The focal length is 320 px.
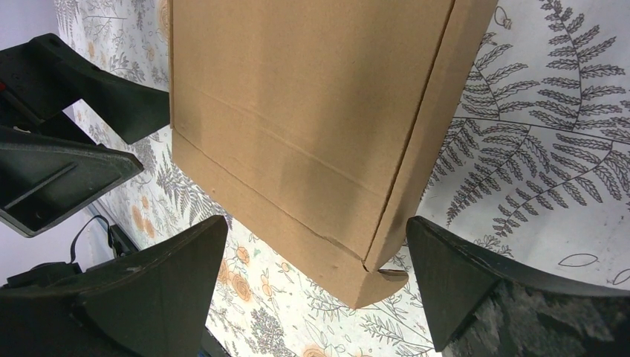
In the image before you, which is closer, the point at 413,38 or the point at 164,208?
the point at 413,38

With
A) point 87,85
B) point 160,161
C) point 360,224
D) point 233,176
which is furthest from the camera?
point 160,161

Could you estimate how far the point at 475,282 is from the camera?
85mm

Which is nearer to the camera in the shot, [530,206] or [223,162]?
[530,206]

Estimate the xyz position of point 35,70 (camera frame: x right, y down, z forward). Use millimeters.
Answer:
(-215, -85, 242)

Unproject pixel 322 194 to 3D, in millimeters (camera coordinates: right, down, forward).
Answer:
(2, 6, 160)

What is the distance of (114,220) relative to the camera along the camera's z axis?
56.4cm

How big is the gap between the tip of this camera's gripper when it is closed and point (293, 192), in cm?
3.1

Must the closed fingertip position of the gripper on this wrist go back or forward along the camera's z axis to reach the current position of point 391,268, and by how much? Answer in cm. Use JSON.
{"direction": "forward", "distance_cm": 3.6}

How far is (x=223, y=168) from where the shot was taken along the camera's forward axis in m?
0.217

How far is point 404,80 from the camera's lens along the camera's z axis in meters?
0.120

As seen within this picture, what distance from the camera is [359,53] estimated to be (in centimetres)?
13.0

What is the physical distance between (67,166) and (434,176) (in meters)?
0.208

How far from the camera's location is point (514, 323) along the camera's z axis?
0.068m

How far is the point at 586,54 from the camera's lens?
109 millimetres

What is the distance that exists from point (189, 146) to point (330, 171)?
0.454 ft

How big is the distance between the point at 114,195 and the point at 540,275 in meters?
0.597

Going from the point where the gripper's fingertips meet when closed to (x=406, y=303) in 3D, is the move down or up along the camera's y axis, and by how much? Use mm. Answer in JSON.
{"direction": "down", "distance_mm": 51}

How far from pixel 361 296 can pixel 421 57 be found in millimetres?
113

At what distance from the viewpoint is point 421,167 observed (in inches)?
5.36

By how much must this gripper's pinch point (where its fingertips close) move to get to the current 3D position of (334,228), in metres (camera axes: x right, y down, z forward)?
(0.009, 0.005, 0.011)

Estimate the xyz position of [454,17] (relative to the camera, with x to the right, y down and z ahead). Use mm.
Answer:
(45, -54, 105)

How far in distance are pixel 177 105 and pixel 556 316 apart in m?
0.253

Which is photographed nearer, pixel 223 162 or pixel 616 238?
pixel 616 238

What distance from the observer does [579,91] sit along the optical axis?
0.113 metres

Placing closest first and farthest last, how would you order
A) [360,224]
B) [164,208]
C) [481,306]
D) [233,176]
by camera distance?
[481,306] → [360,224] → [233,176] → [164,208]

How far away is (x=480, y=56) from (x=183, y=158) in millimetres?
214
